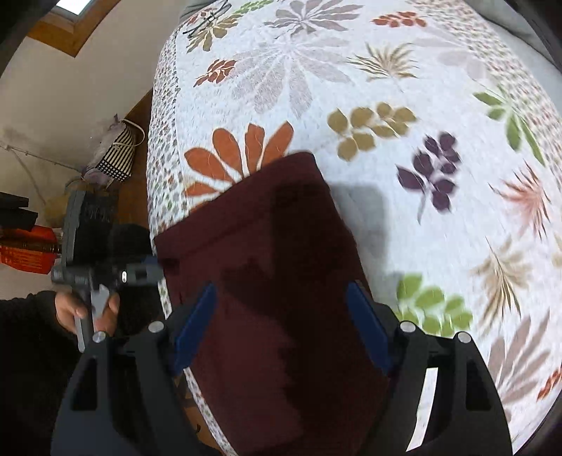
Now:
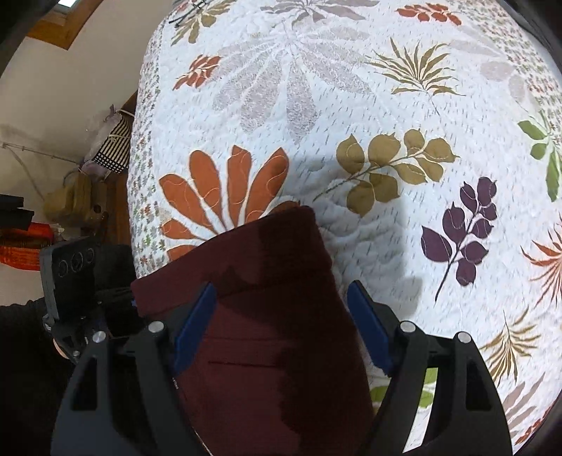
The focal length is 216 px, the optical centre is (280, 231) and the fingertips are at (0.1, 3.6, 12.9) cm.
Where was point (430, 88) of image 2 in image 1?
[396, 75]
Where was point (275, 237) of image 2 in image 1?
[286, 172]
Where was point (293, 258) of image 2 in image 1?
[300, 186]
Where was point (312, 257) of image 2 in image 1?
[315, 185]
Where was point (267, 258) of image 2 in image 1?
[279, 192]
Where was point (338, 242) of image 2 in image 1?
[333, 180]
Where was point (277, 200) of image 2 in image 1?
[285, 154]
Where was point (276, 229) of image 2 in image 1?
[286, 167]
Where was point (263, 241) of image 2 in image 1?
[276, 179]
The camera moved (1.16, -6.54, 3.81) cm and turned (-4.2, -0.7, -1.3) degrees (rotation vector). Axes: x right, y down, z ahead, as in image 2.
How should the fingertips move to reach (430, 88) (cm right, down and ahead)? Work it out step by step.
Match in image 1: (396, 75)
Lens distortion: too large to triangulate
Estimated depth ≈ 11.8 cm
Right of the camera ≈ 12.7 cm
Down from the camera ≈ -12.1 cm
Offset = (right, down, depth) − fingertips = (12.7, -12.1, 11.8) − (0.1, 3.6, 12.9) = (12.6, -15.7, -1.1) cm
If I closed now, would that point be between the fingertips? no
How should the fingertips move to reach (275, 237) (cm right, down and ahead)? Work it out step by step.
Match in image 1: (286, 172)
Lens distortion: small
With the camera's turn undone = (286, 172) rotated by (4.2, 0.7, 1.3) degrees = (290, 155)
Shift in y = 155 − 237 = -82 px
Pixels from centre = 155 − 231 = -76 px
Depth = (focal length × move down − pixels from centre × move ahead) / shift = (216 × (-6.54) − (-76) × 3.81) / (-82) = (-1412.64 − (-289.56)) / (-82) = -1123.08 / (-82) = 13.7 cm
Right of the camera = (x − centre x) × depth / focal length = (275 − 280) × 13.7 / 216 = -0.3 cm
Down from the camera = (y − centre y) × depth / focal length = (237 − 231) × 13.7 / 216 = 0.4 cm
Offset = (right, down, depth) − fingertips = (-0.3, 0.4, 13.7) − (0.1, 3.6, 12.9) = (-0.4, -3.2, 0.8) cm
If I closed now, would that point be between the fingertips? no
